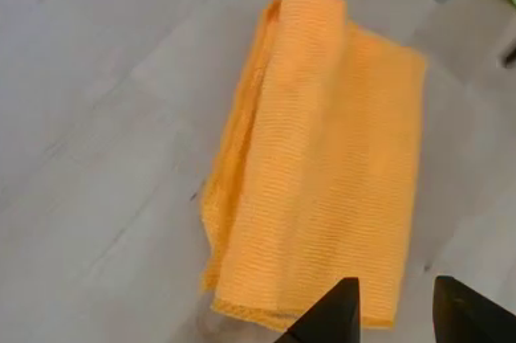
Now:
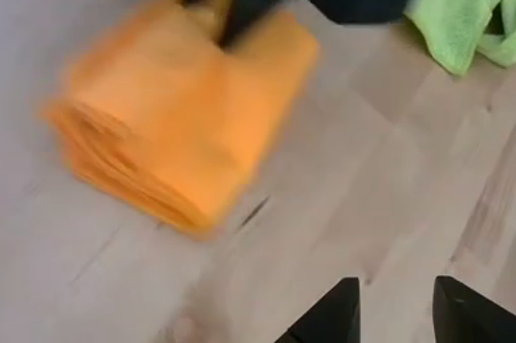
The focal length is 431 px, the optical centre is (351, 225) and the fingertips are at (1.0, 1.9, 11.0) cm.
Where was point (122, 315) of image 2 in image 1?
[148, 300]
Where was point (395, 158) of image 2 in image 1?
[467, 125]
